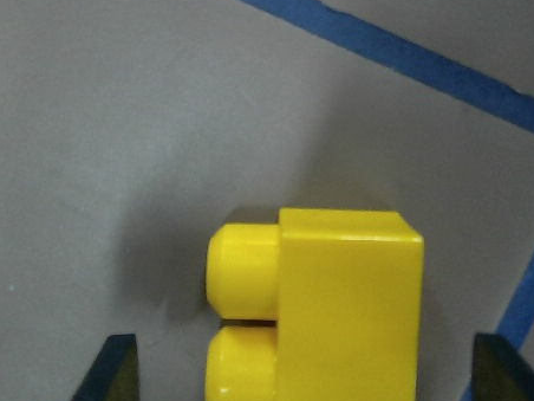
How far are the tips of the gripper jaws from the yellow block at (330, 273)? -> 2.9 cm from the fingertips.
